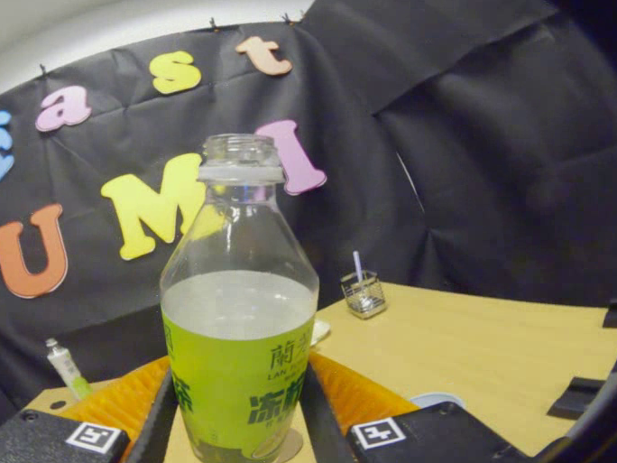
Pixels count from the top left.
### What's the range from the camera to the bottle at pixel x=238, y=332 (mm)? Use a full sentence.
In camera coordinates, the bottle at pixel x=238, y=332 has a depth of 87 millimeters.

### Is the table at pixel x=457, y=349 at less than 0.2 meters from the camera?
no

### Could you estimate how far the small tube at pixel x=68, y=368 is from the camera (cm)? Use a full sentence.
The camera sees the small tube at pixel x=68, y=368 at a depth of 39.7 centimeters.

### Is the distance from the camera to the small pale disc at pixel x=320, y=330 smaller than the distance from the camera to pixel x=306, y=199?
yes

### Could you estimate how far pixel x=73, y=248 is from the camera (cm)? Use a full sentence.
Pixel x=73, y=248 sits 62.6 centimeters from the camera.

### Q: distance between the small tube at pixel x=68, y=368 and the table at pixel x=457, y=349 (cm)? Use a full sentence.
distance from the small tube at pixel x=68, y=368 to the table at pixel x=457, y=349 is roughly 75.8 centimeters

